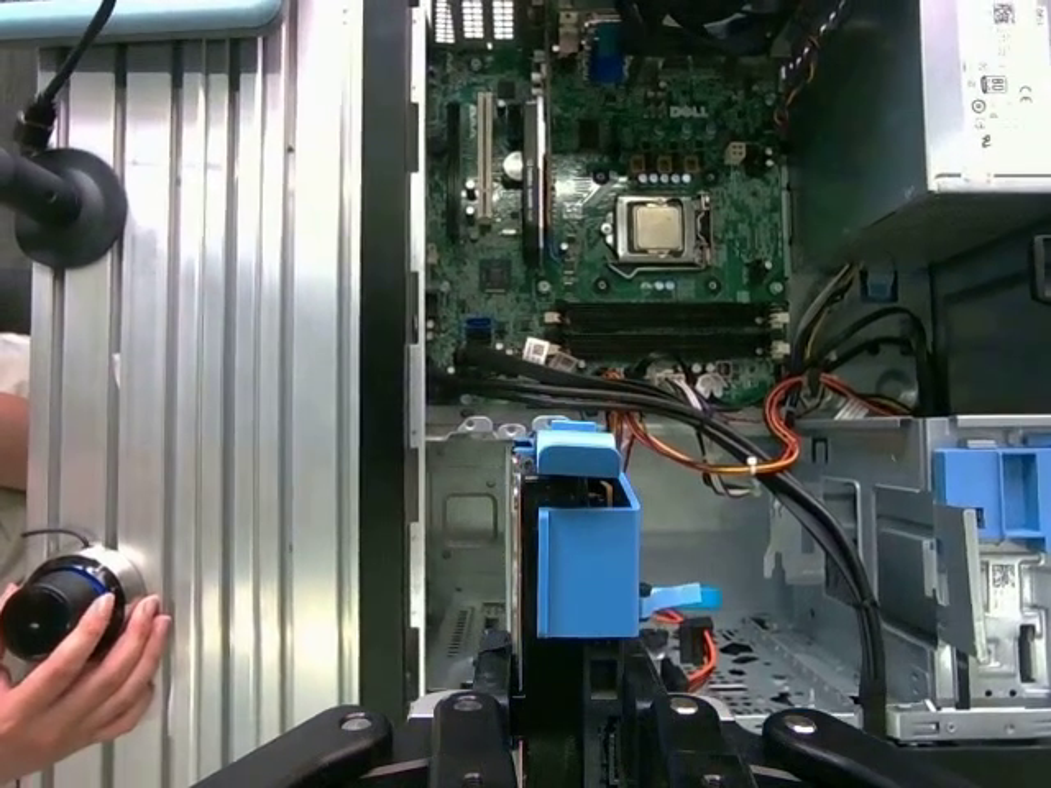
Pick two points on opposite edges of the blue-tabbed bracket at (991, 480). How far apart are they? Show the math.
True size: about 4.0 cm
Edge pixels: (991, 448), (991, 540)
Size in pixels = 540 - 448 = 92 px
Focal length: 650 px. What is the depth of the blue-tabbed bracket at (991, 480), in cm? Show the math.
Depth = focal length * true size / size in pixels = 650 * 4.0 / 92 = 28.3 cm
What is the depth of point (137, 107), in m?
0.45
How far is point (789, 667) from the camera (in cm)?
36.0
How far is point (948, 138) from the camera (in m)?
0.30
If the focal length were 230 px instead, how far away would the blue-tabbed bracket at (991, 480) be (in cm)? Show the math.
Depth = focal length * true size / size in pixels = 230 * 4.0 / 92 = 10.0 cm
